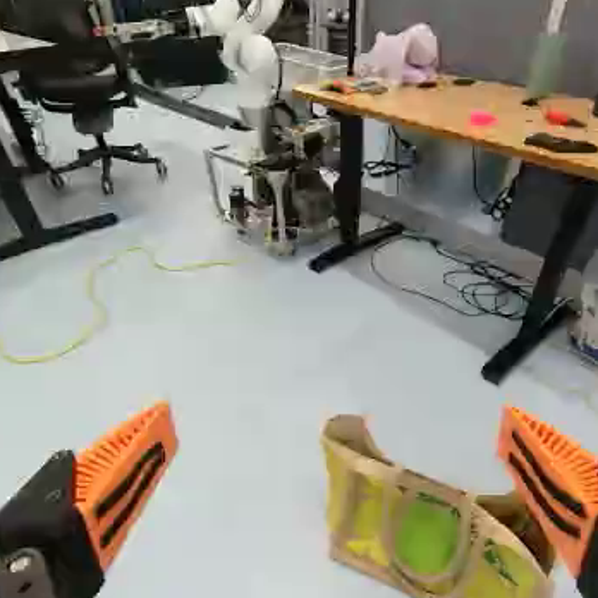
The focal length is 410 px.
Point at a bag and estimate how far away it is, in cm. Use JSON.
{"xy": [372, 524], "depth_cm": 86.3}
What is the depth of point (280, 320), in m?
1.559
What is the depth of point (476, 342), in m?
1.454
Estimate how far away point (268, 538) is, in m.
0.964
